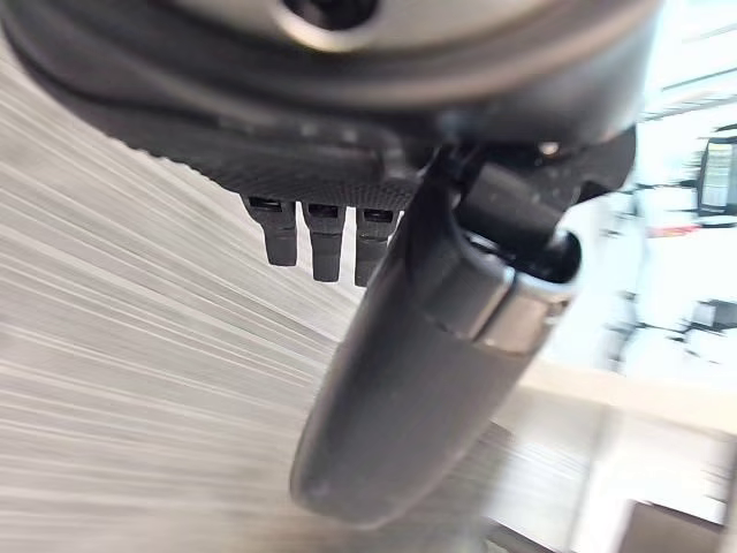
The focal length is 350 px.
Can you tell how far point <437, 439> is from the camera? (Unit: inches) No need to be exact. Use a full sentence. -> The distance from the camera to point <437, 439> is 3 inches.
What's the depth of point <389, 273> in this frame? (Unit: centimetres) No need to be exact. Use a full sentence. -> The z-distance from the camera to point <389, 273> is 7 centimetres.
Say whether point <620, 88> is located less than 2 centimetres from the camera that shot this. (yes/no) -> no
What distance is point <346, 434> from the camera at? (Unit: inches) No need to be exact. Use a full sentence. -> Measured from the camera, point <346, 434> is 3 inches away.
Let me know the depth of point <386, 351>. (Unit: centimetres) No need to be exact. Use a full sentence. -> Relative to the camera, point <386, 351> sits at a depth of 7 centimetres.
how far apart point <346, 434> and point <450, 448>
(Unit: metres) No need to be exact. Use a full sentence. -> A straight line from point <346, 434> to point <450, 448> would be 0.02 metres long.
